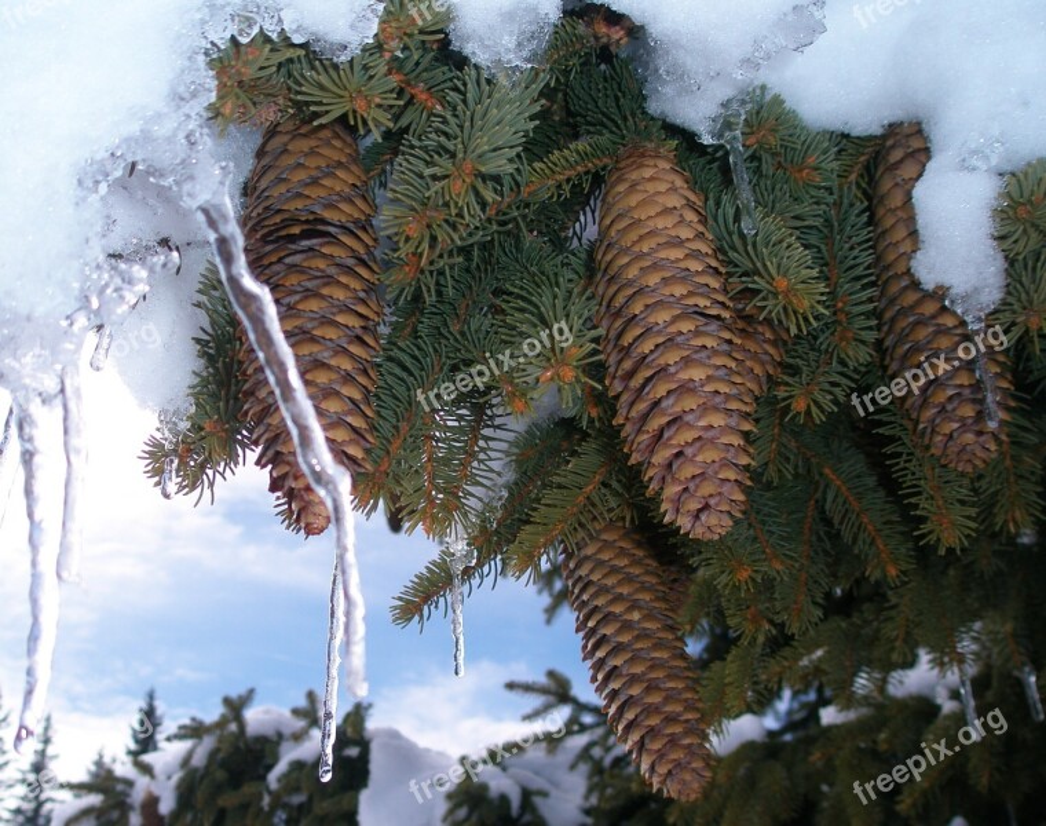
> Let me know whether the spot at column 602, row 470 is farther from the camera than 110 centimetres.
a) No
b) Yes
a) No
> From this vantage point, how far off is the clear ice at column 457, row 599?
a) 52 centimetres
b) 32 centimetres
a) 52 centimetres
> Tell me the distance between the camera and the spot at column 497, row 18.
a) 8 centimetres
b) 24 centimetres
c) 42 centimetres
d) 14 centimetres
c) 42 centimetres
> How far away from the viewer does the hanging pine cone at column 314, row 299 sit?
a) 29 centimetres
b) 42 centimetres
b) 42 centimetres
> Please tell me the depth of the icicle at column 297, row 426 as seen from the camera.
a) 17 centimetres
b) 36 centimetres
b) 36 centimetres
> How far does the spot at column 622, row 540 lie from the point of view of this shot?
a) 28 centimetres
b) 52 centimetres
b) 52 centimetres
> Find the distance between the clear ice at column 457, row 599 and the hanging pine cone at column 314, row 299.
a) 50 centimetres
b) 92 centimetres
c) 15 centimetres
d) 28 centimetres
c) 15 centimetres
